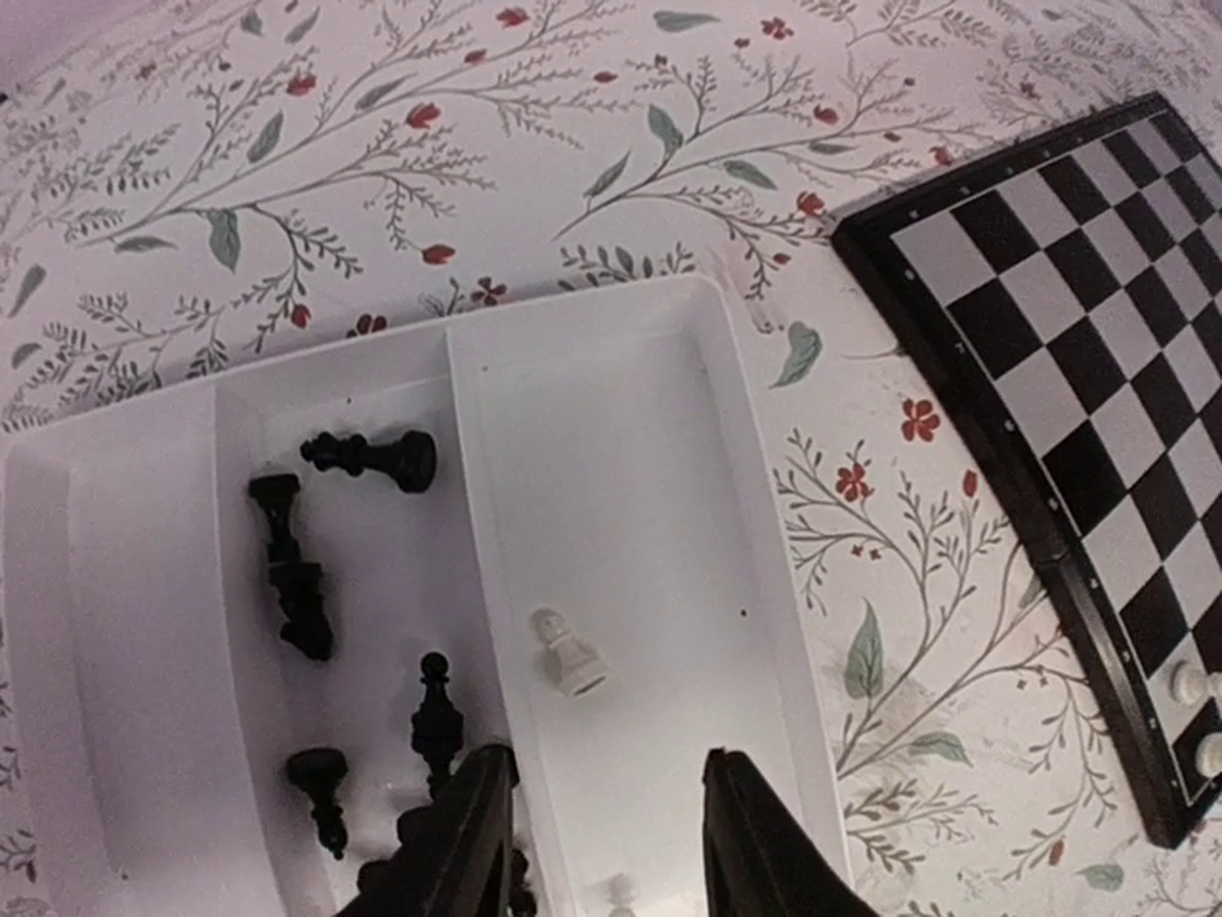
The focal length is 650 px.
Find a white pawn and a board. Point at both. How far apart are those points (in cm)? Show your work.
White pawn: at (579, 669), depth ≈ 18.9 cm
Board: at (1045, 277), depth ≈ 20.9 cm
Gap in the image plane ≈ 22.4 cm
Depth gap = 20.9 - 18.9 = 2.0 cm
Straight-line distance = √(gap in the image plane² + depth gap²) = √(22.4² + 2.0²) = 22.5 cm
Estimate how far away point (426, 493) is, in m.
0.201
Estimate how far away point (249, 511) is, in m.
0.192
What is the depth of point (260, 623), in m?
0.184
